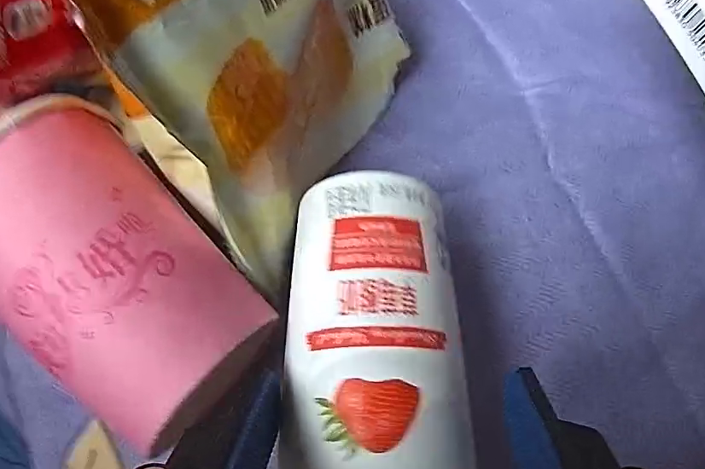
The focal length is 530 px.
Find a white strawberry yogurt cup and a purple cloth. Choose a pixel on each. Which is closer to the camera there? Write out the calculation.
White strawberry yogurt cup: pixel (374, 406), depth ≈ 10.9 cm
Purple cloth: pixel (532, 39), depth ≈ 21.1 cm
Depths: 10.9 < 21.1
Answer: white strawberry yogurt cup
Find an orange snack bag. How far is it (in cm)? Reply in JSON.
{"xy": [250, 65], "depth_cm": 12.4}
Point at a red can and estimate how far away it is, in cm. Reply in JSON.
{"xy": [20, 31], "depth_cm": 12.2}
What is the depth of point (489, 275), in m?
0.172
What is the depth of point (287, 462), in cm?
11.0
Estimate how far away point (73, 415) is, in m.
0.144
